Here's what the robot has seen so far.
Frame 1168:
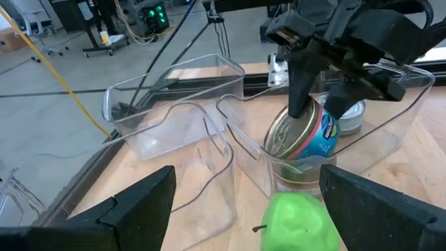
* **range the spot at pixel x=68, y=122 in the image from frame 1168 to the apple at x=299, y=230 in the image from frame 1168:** 2.73 metres
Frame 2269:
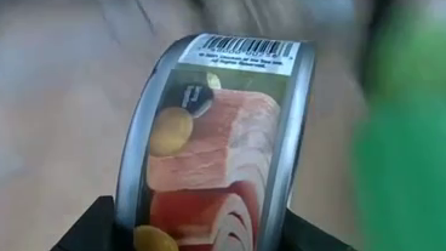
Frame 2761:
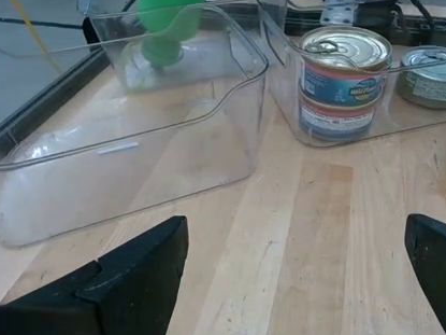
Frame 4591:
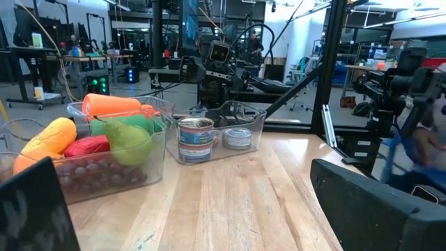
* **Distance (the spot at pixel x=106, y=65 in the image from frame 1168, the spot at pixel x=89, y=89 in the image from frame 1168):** 0.75 metres
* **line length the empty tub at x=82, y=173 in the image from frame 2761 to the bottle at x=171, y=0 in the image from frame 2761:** 0.23 metres
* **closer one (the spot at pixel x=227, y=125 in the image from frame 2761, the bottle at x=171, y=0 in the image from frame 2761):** the spot at pixel x=227, y=125 in the image from frame 2761
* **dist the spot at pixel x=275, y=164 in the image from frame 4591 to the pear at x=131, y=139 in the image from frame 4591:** 0.33 metres
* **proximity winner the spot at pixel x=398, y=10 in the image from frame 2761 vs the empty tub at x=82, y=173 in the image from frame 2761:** the empty tub at x=82, y=173 in the image from frame 2761
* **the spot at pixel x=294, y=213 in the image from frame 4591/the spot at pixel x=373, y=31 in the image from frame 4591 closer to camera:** the spot at pixel x=294, y=213 in the image from frame 4591
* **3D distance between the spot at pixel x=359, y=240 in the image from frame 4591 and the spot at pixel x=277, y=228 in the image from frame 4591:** 0.29 metres
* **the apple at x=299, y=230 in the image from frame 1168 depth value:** 0.21 metres
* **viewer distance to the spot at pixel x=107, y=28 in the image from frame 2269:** 0.46 metres
